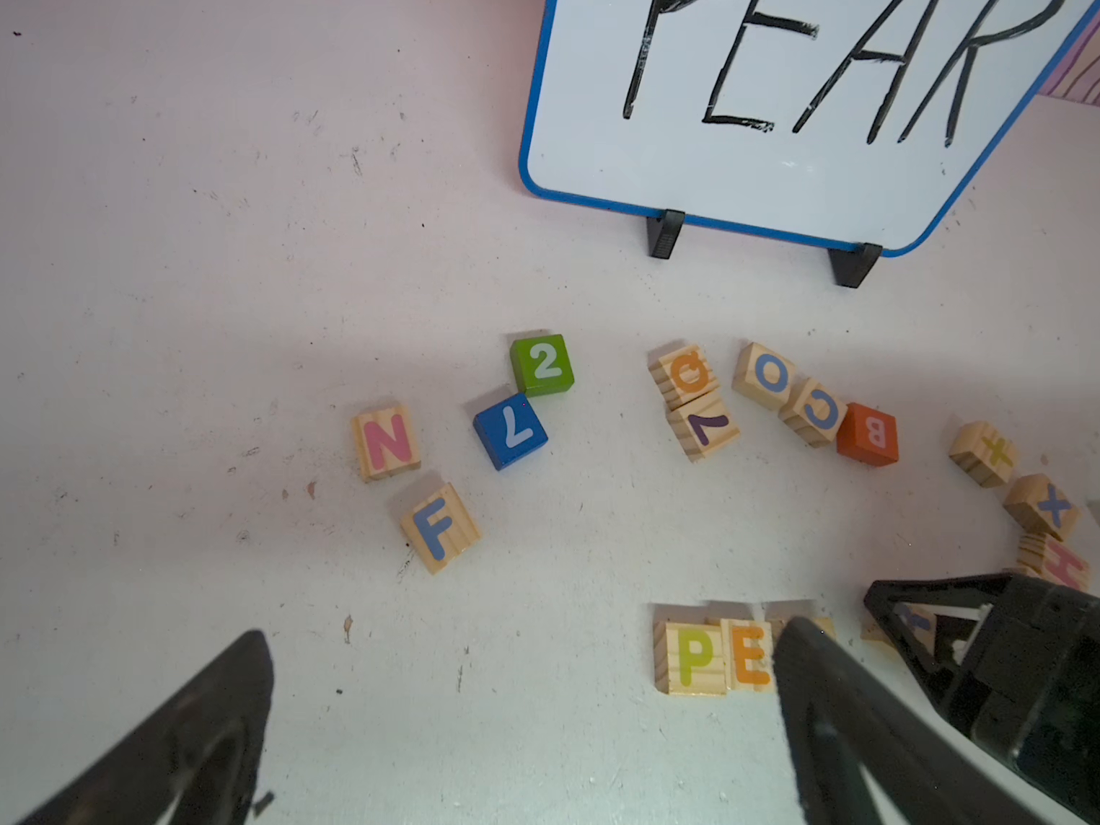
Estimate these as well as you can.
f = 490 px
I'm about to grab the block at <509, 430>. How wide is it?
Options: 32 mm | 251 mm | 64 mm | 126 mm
32 mm
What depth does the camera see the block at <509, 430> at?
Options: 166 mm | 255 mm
255 mm
